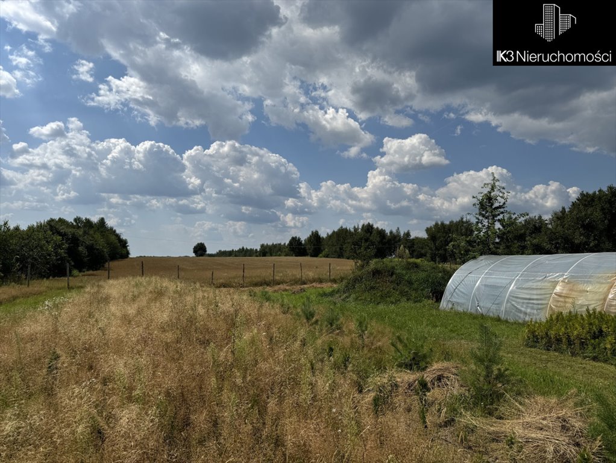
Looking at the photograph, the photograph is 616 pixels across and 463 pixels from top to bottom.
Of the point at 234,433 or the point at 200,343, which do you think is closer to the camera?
the point at 234,433

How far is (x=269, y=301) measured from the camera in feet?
44.9

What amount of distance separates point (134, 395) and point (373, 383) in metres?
3.17

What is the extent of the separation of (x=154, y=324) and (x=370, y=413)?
5453mm

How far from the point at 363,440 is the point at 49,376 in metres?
4.75

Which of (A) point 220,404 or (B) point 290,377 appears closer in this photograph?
(A) point 220,404

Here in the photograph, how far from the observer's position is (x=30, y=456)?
3553 mm

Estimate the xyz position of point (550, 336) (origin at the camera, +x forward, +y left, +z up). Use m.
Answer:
(10.35, -6.46, -2.78)

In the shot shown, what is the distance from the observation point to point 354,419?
14.2 feet

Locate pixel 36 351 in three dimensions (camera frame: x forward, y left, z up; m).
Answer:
(6.79, 4.74, -2.09)

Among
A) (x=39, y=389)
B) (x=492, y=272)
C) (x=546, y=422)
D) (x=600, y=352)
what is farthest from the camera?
(x=492, y=272)

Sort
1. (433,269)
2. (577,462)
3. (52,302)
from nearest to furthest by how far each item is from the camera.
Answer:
1. (577,462)
2. (52,302)
3. (433,269)

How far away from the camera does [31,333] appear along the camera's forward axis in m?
8.04

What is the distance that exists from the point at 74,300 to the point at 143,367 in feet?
32.0

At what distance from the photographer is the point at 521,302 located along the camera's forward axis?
1493 cm

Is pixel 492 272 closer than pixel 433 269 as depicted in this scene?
Yes

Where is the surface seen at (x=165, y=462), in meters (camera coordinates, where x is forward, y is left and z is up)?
(3.74, 1.37, -2.22)

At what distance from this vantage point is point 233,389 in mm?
5152

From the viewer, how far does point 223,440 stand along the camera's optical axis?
402 centimetres

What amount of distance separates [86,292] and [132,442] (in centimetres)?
1544

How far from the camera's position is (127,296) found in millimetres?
13523

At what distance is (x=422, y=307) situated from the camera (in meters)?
18.3

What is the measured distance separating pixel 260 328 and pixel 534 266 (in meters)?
12.6
